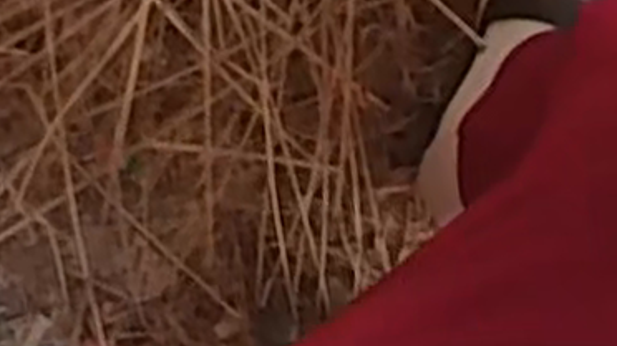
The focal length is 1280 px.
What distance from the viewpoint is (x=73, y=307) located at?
883 mm

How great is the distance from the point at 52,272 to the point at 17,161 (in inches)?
3.16

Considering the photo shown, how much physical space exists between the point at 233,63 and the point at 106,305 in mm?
193

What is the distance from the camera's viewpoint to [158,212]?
88.5 centimetres

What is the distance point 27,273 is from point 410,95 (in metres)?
0.292

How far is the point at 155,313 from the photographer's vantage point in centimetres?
89.1

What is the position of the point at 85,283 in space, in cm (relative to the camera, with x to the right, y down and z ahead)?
(-15.4, 7.7, 87.9)

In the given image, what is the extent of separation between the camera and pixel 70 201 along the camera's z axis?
2.843ft

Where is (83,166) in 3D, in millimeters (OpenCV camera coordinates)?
(-153, -4, 869)

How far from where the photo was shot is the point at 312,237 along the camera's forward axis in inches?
34.73

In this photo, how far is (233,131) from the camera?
85.6 cm

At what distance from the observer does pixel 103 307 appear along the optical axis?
0.883 meters

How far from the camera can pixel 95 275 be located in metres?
0.880

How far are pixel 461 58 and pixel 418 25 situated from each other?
38 millimetres

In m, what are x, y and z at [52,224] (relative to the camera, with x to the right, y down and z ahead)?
(-0.177, 0.036, 0.879)

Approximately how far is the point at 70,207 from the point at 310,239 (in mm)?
166

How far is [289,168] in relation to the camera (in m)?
0.868
